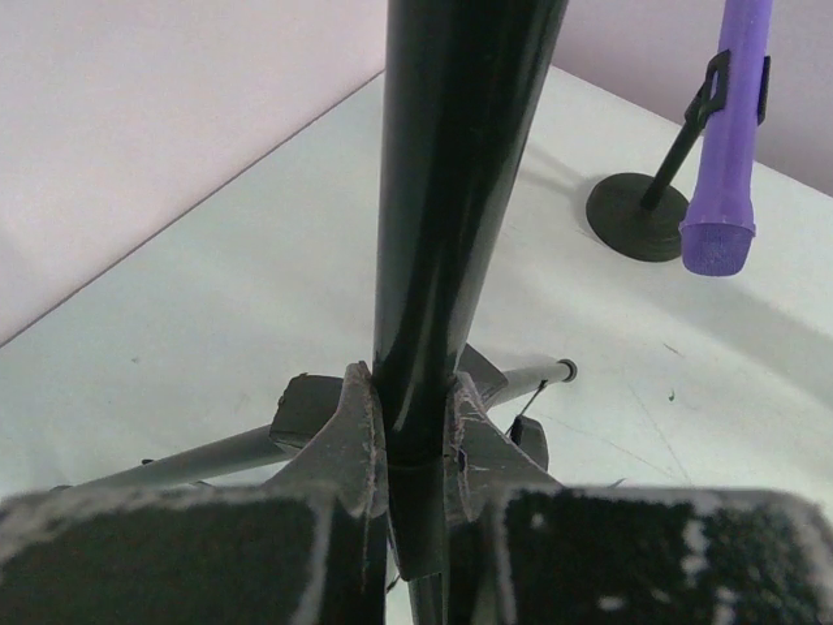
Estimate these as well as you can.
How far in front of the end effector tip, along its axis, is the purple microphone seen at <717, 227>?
0.21 meters
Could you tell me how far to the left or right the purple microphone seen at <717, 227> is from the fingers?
right 0.20 meters
